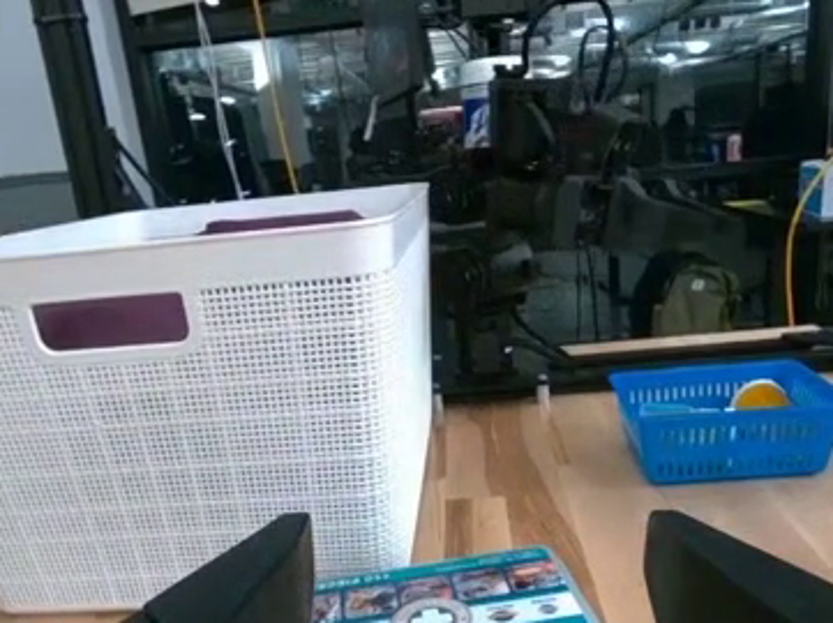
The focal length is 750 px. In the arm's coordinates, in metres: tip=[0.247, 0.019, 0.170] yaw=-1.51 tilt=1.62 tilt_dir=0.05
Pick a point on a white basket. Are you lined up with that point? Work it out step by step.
White basket: at (167, 391)
Going straight down, the gripper lands: below the picture
Gap right in the picture: about -0.150 m
Gap up in the picture: about 0.280 m
Picture right, in the arm's axes = (cos(yaw), sin(yaw)) = (cos(-1.51), sin(-1.51)) = (0.061, -0.998)
Picture up, in the arm's axes = (-sin(yaw), cos(yaw)) = (0.998, 0.061)
Move = gap right * picture right + gap up * picture up = -0.150 * (0.061, -0.998) + 0.280 * (0.998, 0.061) = (0.270, 0.167) m
New position = tip + move = (0.247, 0.019) + (0.270, 0.167) = (0.517, 0.186) m
Distance to move = sqrt(0.270^2 + 0.167^2) = 0.317 m
Lined up (within 0.02 m)? 0.317 >= 0.02, so no
